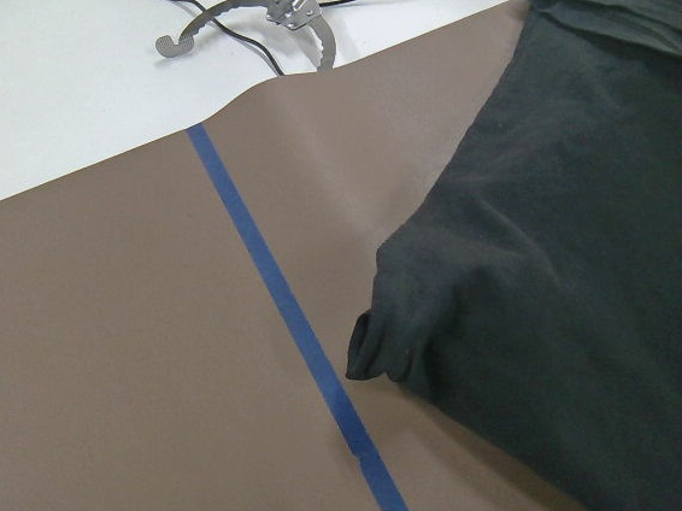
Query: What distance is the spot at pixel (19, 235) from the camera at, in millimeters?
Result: The spot at pixel (19, 235) sits about 295 mm away.
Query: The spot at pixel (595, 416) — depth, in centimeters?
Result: 23.7 cm, roughly.
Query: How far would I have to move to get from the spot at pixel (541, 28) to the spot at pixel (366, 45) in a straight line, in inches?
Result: I'd say 7.5 in.
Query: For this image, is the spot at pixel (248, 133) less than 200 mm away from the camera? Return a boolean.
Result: False
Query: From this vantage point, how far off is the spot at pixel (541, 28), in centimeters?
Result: Depth: 36.5 cm.
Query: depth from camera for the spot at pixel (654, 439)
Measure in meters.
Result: Close to 0.233 m.
